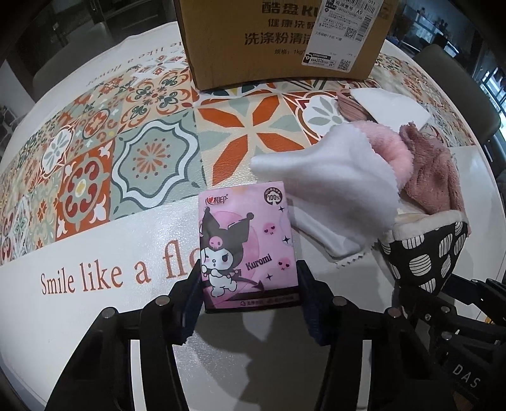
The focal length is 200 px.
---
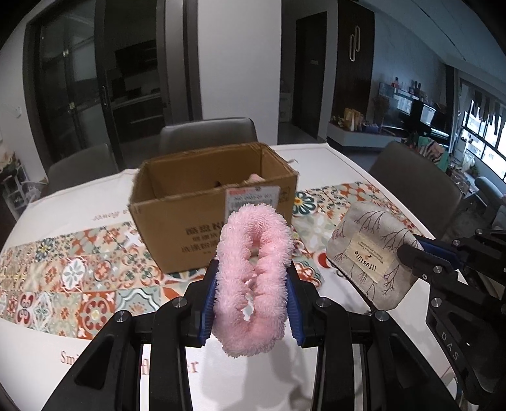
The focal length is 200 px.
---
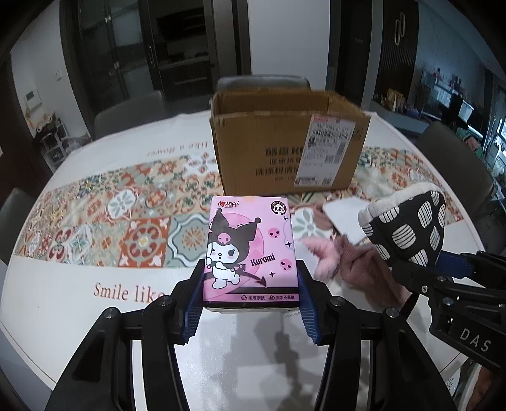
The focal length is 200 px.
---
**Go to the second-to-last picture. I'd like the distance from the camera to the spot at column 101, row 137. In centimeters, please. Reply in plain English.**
The camera is separated from the spot at column 101, row 137 by 211.8 centimeters.

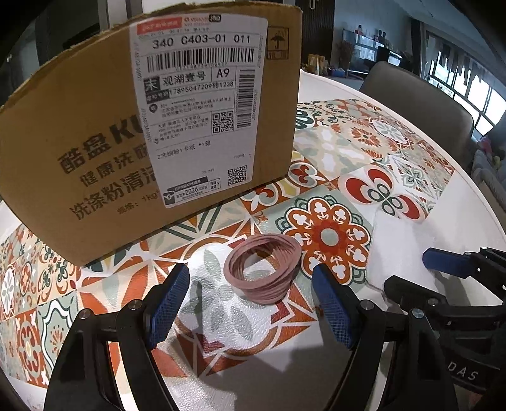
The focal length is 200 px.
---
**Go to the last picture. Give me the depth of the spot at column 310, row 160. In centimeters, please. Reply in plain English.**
The distance from the camera to the spot at column 310, row 160 is 20.5 centimeters.

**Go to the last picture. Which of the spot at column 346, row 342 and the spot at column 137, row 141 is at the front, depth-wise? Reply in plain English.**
Looking at the spot at column 346, row 342 and the spot at column 137, row 141, what sits nearer the lens is the spot at column 346, row 342.

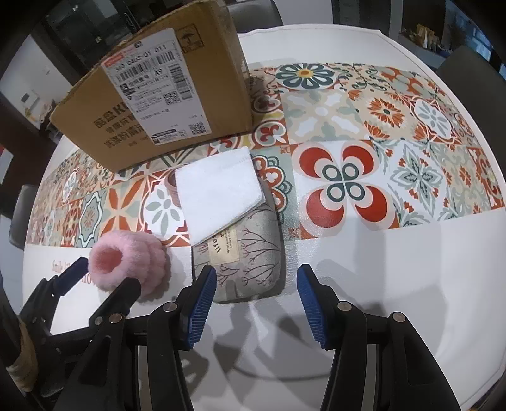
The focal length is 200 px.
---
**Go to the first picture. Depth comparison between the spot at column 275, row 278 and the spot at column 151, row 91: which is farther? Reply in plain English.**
Between the spot at column 275, row 278 and the spot at column 151, row 91, the one lying at greater depth is the spot at column 151, row 91.

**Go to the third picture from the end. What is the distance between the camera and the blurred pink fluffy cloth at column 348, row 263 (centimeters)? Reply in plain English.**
The blurred pink fluffy cloth at column 348, row 263 appears at a camera distance of 20.9 centimeters.

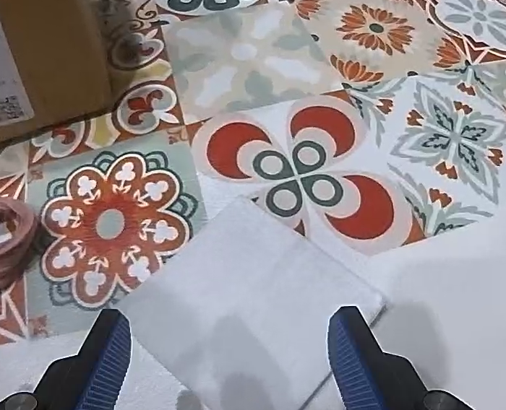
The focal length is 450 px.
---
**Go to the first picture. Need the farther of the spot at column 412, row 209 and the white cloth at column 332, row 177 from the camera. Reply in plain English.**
Depth comparison of the spot at column 412, row 209 and the white cloth at column 332, row 177: the farther is the spot at column 412, row 209.

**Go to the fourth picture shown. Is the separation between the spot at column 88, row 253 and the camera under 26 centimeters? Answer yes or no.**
Yes.

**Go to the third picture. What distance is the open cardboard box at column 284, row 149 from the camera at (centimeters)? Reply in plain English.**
From where the picture was taken, the open cardboard box at column 284, row 149 is about 25.8 centimeters away.

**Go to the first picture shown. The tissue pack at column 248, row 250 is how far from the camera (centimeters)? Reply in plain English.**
From the lens, the tissue pack at column 248, row 250 is about 10.1 centimeters away.

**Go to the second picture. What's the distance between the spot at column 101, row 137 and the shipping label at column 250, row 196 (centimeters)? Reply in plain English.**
Between the spot at column 101, row 137 and the shipping label at column 250, row 196, the distance is 299.3 centimeters.

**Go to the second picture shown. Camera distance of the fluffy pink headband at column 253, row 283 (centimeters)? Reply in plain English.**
In camera coordinates, the fluffy pink headband at column 253, row 283 has a depth of 10.0 centimeters.

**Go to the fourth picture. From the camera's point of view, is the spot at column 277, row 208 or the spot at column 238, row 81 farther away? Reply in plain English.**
As for the spot at column 238, row 81 and the spot at column 277, row 208, the farther away is the spot at column 277, row 208.

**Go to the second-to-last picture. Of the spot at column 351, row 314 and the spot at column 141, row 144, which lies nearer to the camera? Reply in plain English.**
In the comparison between the spot at column 351, row 314 and the spot at column 141, row 144, the closer to the camera is the spot at column 351, row 314.

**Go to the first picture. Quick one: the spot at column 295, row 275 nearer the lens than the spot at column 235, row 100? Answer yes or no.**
Yes.

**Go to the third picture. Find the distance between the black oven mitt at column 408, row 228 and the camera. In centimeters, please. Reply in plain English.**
The black oven mitt at column 408, row 228 has a depth from the camera of 10.0 centimeters.

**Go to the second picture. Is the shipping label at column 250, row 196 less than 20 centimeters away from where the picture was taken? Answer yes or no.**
No.

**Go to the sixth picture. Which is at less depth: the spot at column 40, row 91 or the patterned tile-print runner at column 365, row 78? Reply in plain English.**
Between the spot at column 40, row 91 and the patterned tile-print runner at column 365, row 78, the one more in the foreground is the spot at column 40, row 91.

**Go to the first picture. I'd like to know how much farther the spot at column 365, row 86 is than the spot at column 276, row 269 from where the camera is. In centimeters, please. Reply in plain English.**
Subtracting the depth of the spot at column 276, row 269 from that of the spot at column 365, row 86 gives 9.4 centimeters.

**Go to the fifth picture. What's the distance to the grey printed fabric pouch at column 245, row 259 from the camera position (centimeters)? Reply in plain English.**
The grey printed fabric pouch at column 245, row 259 appears at a camera distance of 13.2 centimeters.

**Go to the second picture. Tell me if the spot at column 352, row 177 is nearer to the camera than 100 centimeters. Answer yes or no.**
Yes.

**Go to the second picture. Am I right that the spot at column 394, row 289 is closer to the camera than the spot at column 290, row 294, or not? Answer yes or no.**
No.

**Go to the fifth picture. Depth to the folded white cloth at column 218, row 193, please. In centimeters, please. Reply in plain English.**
By my estimate, the folded white cloth at column 218, row 193 is 14.9 centimeters from the camera.

